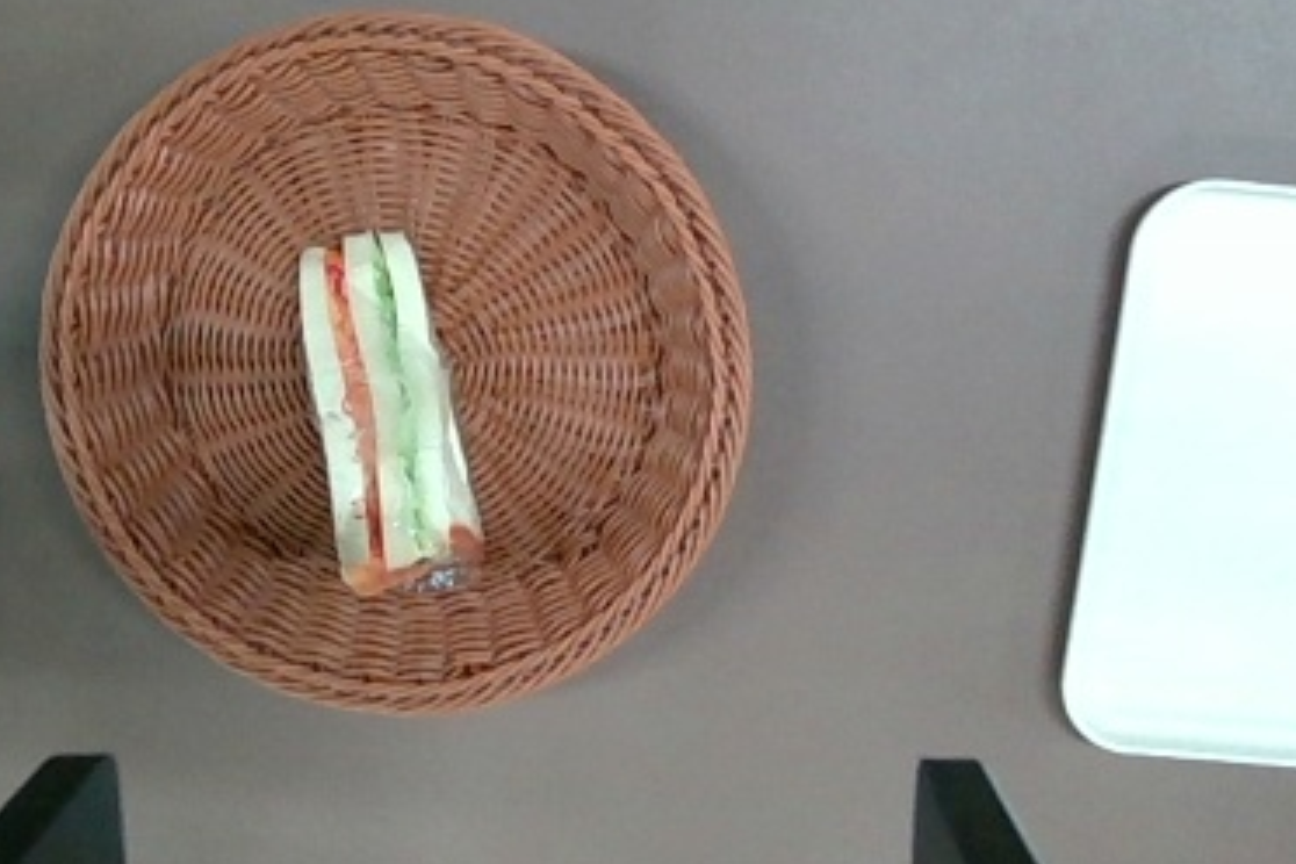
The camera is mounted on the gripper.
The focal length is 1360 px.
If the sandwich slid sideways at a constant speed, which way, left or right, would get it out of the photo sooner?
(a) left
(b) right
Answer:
(a) left
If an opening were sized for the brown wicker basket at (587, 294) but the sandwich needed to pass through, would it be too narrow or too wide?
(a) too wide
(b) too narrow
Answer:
(a) too wide
